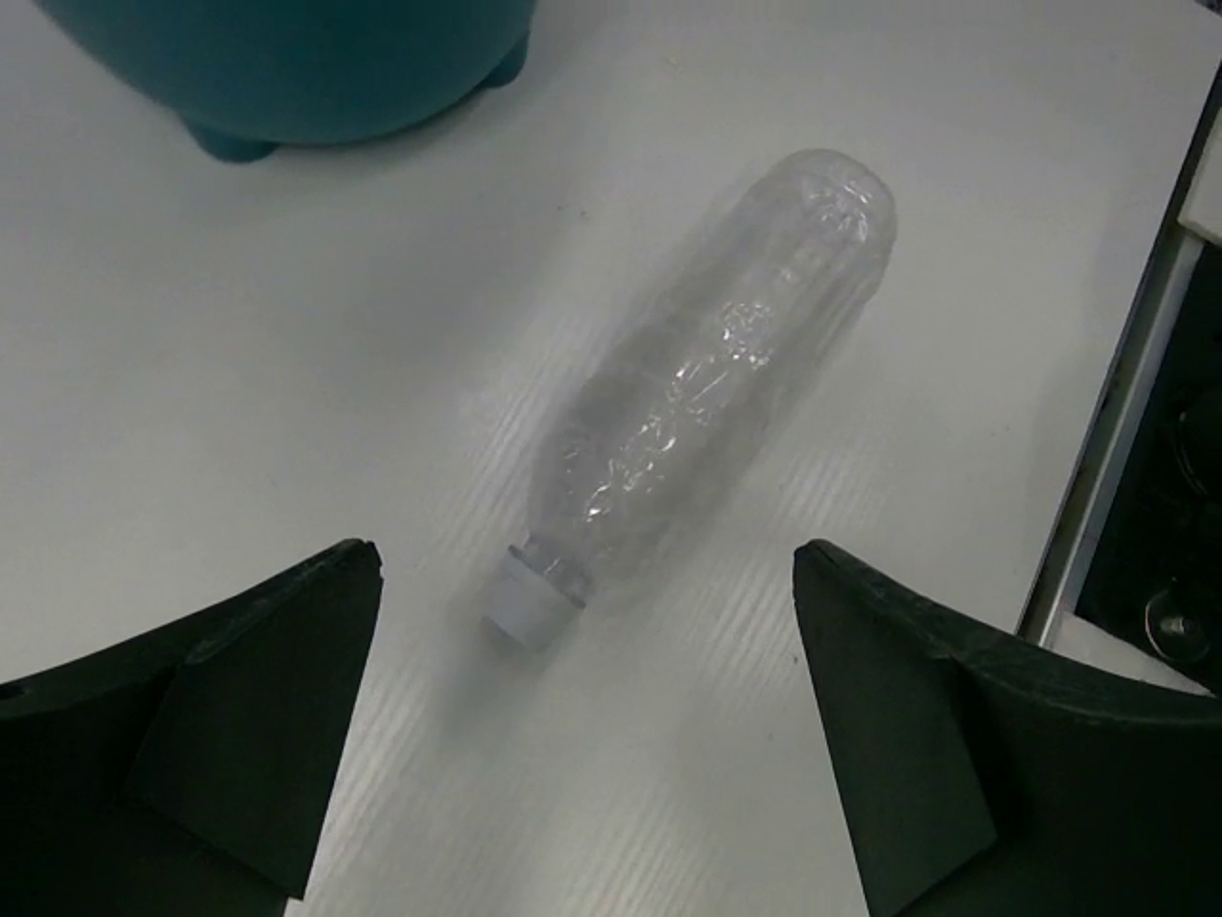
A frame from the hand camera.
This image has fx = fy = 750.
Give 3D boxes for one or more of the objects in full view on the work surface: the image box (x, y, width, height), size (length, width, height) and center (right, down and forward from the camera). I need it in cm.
- clear plastic bottle: [485, 151, 410, 499]; [20.1, 6.3, 6.2]; [2.8, -1.9, 27.1] cm

